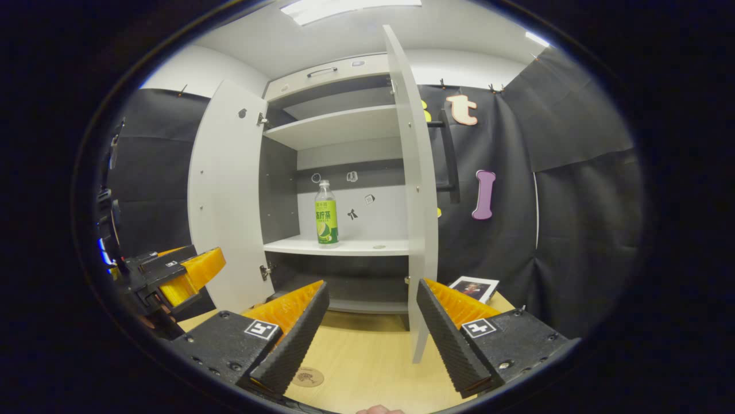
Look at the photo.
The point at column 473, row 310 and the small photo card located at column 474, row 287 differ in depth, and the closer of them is the point at column 473, row 310.
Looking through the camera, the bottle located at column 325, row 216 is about 538 mm away.
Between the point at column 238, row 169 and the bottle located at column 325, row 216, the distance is 323 mm.
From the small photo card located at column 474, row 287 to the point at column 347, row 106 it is 974 mm.
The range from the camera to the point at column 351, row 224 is 750 mm.
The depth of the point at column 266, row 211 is 587 mm.
